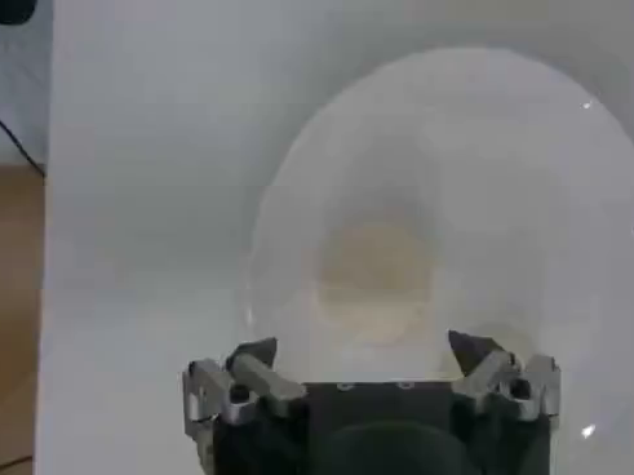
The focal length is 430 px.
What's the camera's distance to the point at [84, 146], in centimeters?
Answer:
27.3 cm.
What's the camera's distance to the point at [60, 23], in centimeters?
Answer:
26.8 cm.
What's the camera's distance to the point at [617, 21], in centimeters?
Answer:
30.5 cm.
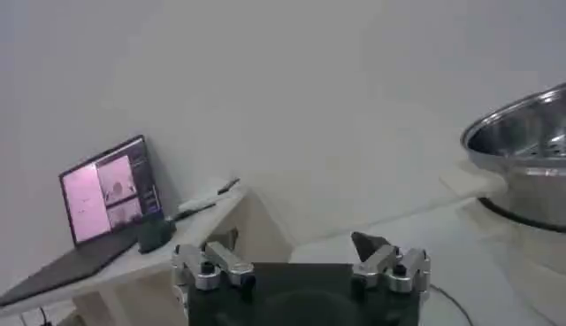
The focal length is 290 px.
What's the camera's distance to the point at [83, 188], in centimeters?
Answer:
89.9 cm.
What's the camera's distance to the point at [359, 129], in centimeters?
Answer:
66.8 cm.
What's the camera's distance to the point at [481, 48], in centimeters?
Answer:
56.4 cm.
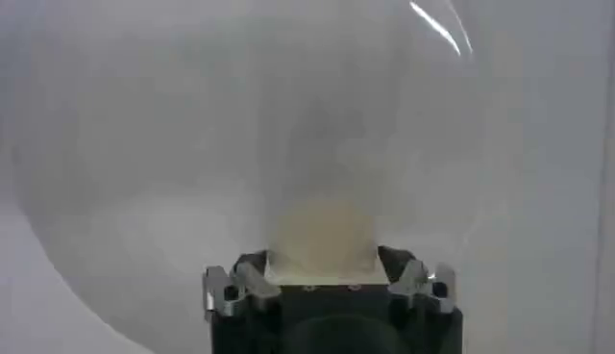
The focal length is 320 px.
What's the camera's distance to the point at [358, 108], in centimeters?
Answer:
23.6 cm.
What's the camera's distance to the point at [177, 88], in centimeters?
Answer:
21.0 cm.
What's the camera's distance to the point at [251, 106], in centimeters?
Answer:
22.1 cm.
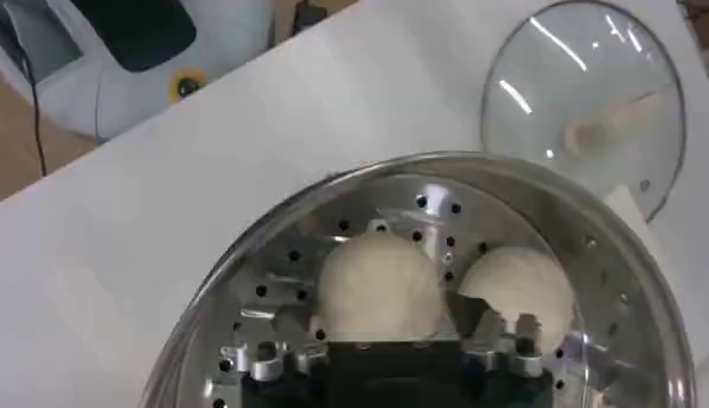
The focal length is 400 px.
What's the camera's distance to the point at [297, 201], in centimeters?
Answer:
16.7 cm.
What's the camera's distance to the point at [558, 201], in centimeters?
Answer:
21.6 cm.
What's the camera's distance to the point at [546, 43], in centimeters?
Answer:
46.4 cm.
